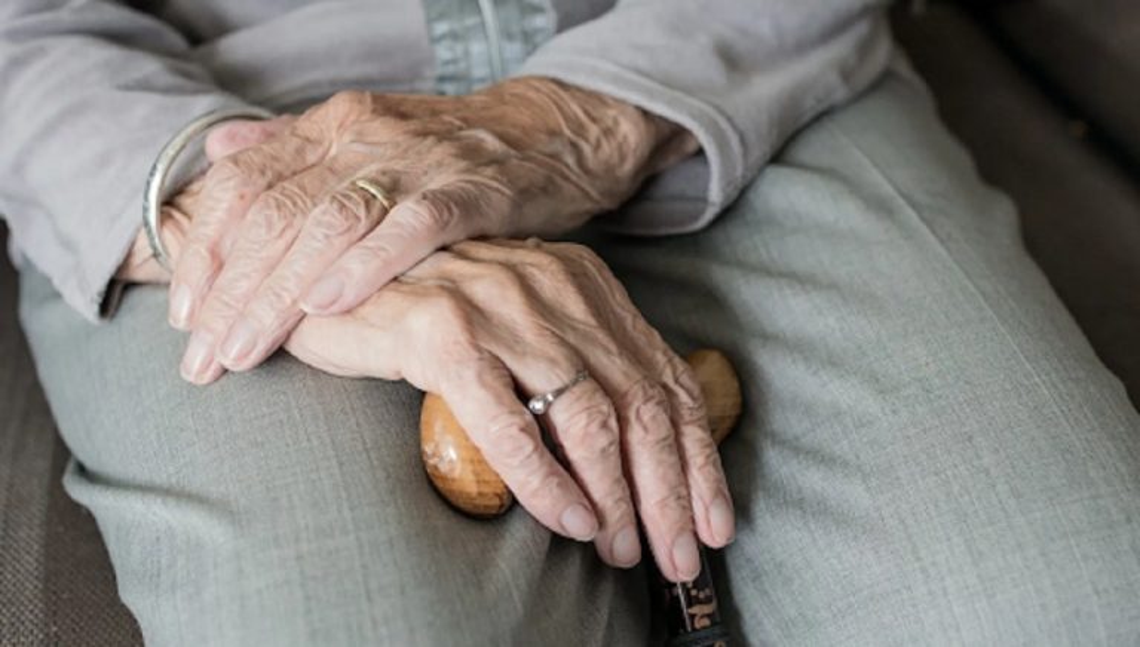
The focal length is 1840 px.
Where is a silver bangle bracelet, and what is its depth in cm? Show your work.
Position in the image: (168, 165)
Edge pixels: (144, 227), (224, 109)
Span in pixels = sqrt((224 - 144)^2 + (227 - 109)^2) = 143 px
Real span: about 4.7 cm
Depth = focal length * real span / span in pixels = 1840 * 4.7 / 143 = 60.5 cm
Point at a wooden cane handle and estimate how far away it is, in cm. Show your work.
Position in the image: (492, 491)
Edge pixels: (429, 471), (738, 388)
Span in pixels = sqrt((738 - 429)^2 + (471 - 388)^2) = 320 px
Real span: about 9.6 cm
Depth = focal length * real span / span in pixels = 1840 * 9.6 / 320 = 55.2 cm
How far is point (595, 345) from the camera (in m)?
0.569
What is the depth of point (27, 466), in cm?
67.3
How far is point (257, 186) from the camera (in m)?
0.588
